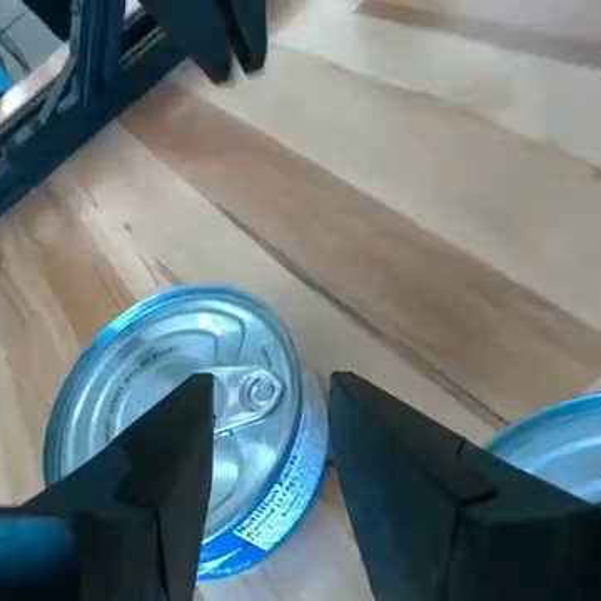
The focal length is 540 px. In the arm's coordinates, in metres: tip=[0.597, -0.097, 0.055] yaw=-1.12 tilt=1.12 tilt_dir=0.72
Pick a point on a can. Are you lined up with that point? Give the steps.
Can: pixel (201, 328)
Going straight down, the gripper lands at: (369, 497)
Offset right in the image ≈ -0.032 m
Offset up in the image ≈ 0.043 m
Image right, in the arm's axes = (cos(yaw), sin(yaw)) = (cos(-1.12), sin(-1.12)) = (0.436, -0.900)
Image up, in the arm's axes = (-sin(yaw), cos(yaw)) = (0.900, 0.436)
Move = offset right × image right + offset up × image up = -0.032 × (0.436, -0.900) + 0.043 × (0.900, 0.436) = (0.025, 0.048) m
Target = tip + move = (0.597, -0.097) + (0.025, 0.048) = (0.622, -0.049) m
Distance to move = √(0.025² + 0.048²) = 0.054 m
Lined up (within 0.02 m)? 0.054 ≥ 0.02, so no
